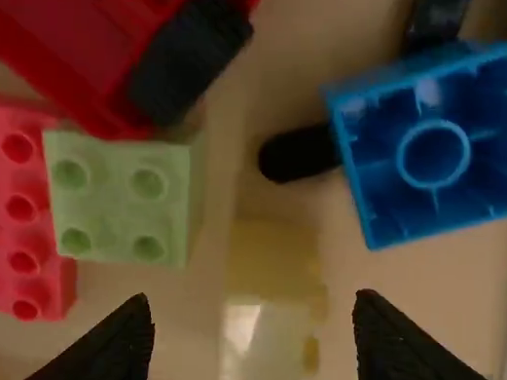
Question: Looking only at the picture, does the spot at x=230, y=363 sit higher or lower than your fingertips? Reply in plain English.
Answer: In the picture, the spot at x=230, y=363 appears lower than the fingertips.

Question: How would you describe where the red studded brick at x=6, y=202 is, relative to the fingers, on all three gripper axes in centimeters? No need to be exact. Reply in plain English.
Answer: Looks like 6 cm to the left, 2 cm up and 2 cm forward.

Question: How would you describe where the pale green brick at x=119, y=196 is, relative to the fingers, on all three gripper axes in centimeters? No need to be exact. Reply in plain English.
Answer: Looks like 3 cm to the left, 3 cm up and 1 cm forward.

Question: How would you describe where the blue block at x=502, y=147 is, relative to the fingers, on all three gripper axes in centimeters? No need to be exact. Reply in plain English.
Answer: Looks like 5 cm to the right, 5 cm up and 0 cm back.

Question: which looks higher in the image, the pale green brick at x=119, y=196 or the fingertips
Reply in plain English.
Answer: In the image, the pale green brick at x=119, y=196 appears higher than the fingertips.

